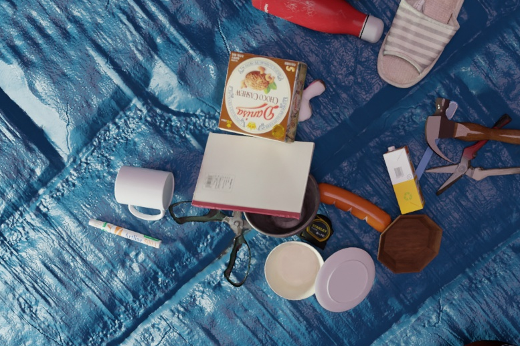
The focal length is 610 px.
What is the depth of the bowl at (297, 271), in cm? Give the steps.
Edge pixels: (293, 241), (293, 300)
Physical size parallel to the image plane ≈ 11.5 cm
Size in pixels = 300 − 241 = 59 px
Distance = focal length × physical size ÷ size in pixels = 610 × 11.5 ÷ 59 = 118.9 cm
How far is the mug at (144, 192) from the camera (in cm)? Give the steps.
Edge pixels: (114, 192), (173, 192)
Physical size parallel to the image plane ≈ 11.4 cm
Size in pixels = 173 − 114 = 59 px
Distance = focal length × physical size ÷ size in pixels = 610 × 11.4 ÷ 59 = 117.9 cm
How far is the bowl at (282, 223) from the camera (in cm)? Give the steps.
Edge pixels: (251, 225), (318, 185)
Physical size parallel to the image plane ≈ 14.8 cm
Size in pixels = √((318 − 251)² + (225 − 185)²) = 78 px
Distance = focal length × physical size ÷ size in pixels = 610 × 14.8 ÷ 78 = 115.7 cm
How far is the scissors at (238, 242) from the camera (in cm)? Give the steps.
Edge pixels: (174, 203), (244, 283)
Physical size parallel to the image plane ≈ 20.8 cm
Size in pixels = √((244 − 174)² + (283 − 203)²) = 106 px
Distance = focal length × physical size ÷ size in pixels = 610 × 20.8 ÷ 106 = 119.7 cm
